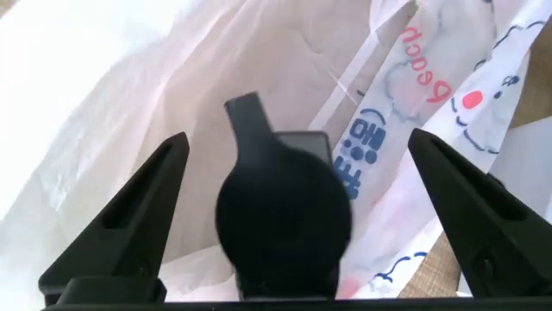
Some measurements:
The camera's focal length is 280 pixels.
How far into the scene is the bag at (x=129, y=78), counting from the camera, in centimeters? 22.2
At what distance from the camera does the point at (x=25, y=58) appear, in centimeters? 22.6
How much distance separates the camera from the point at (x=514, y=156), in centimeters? 15.8
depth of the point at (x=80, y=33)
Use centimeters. 23.2
